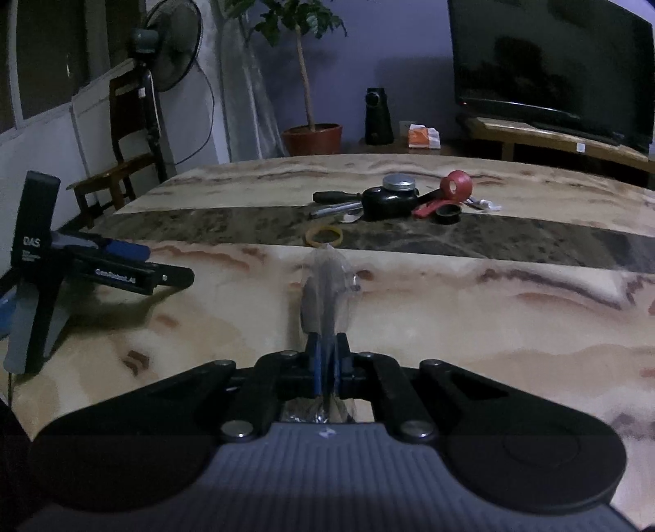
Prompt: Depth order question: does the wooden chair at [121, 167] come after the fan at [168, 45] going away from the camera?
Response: yes

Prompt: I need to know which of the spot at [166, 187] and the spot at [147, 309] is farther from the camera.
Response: the spot at [166, 187]

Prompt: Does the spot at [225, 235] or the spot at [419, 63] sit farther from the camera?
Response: the spot at [419, 63]

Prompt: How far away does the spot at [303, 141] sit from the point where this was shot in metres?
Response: 1.095 m

